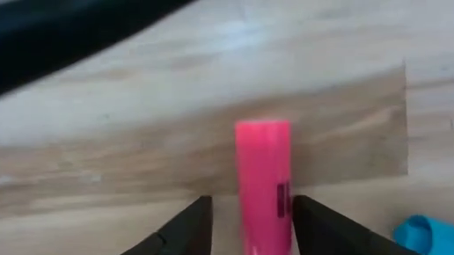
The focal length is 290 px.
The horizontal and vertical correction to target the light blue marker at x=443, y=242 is 6.5 cm to the right and 0.5 cm down.
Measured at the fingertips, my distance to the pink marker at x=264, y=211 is 0.7 cm.
